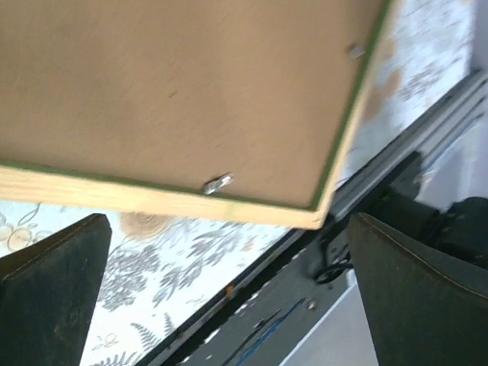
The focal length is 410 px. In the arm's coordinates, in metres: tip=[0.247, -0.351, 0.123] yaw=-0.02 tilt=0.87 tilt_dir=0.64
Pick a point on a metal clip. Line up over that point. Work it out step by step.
Metal clip: pixel (215, 183)
Spot straight below the gripper: (101, 149)
Offset right in the picture ≈ 0.077 m
Offset up in the picture ≈ -0.042 m
Picture right, in the arm's axes = (cos(yaw), sin(yaw)) = (cos(-0.02), sin(-0.02)) = (1.000, -0.020)
Picture up, in the arm's axes = (-sin(yaw), cos(yaw)) = (0.020, 1.000)
Move = offset right × picture right + offset up × picture up = 0.077 × (1.000, -0.020) + (-0.042) × (0.020, 1.000) = (0.076, -0.044) m
Goal = tip + move = (0.247, -0.351) + (0.076, -0.044) = (0.323, -0.395) m
Length of the move = √(0.076² + (-0.044)²) = 0.088 m
Lined up already (within 0.02 m)? 0.088 ≥ 0.02, so no
